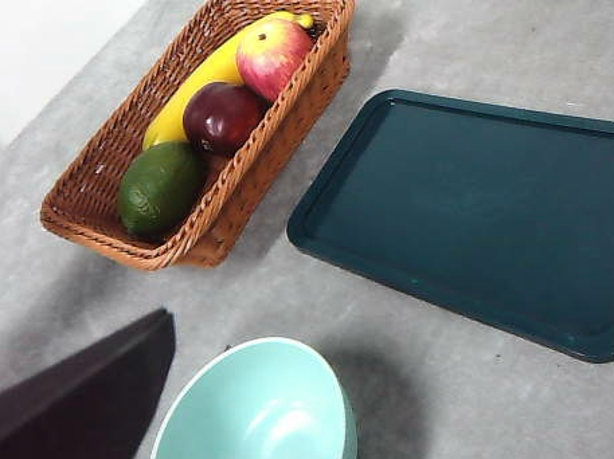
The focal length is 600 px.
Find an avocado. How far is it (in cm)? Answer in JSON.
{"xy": [163, 181], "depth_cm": 49.0}
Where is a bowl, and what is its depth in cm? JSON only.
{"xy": [258, 430], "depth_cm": 38.3}
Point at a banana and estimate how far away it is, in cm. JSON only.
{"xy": [219, 67], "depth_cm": 57.1}
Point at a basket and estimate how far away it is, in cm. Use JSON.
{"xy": [79, 208], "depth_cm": 54.1}
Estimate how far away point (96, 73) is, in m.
0.781
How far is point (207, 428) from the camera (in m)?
0.370
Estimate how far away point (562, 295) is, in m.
0.361
